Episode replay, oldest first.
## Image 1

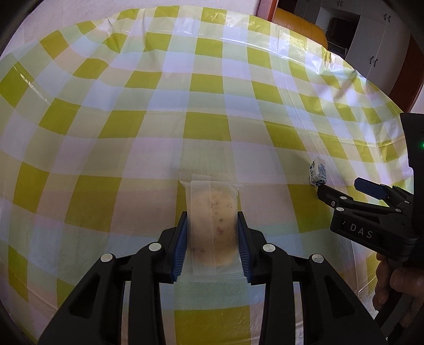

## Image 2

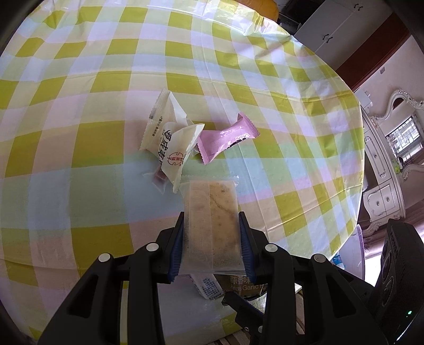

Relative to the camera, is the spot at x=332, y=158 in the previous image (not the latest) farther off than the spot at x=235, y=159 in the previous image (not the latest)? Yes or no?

Yes

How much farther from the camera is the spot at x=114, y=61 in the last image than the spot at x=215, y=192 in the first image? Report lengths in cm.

6.5 cm

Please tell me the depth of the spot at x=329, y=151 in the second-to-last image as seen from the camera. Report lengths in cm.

21.8 cm

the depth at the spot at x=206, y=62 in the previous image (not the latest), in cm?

26.3 cm

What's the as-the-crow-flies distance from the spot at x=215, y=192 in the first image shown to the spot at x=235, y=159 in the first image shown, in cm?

6.7 cm

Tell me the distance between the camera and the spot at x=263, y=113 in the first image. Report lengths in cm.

23.6 cm

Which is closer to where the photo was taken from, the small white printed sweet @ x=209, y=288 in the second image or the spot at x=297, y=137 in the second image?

The small white printed sweet @ x=209, y=288 in the second image

